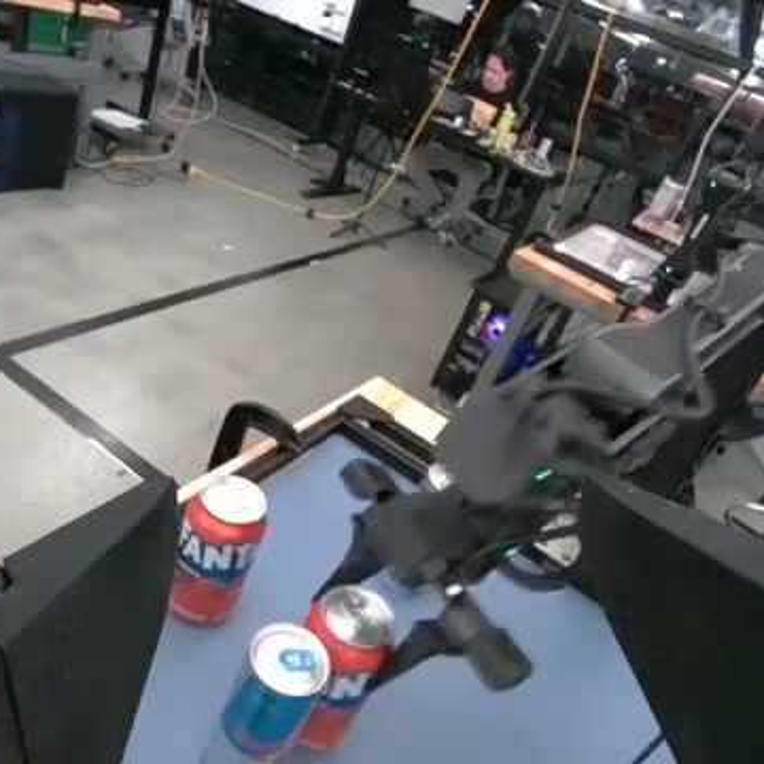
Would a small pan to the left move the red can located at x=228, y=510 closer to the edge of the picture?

No.

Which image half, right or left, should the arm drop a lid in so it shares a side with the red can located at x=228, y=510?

Left.

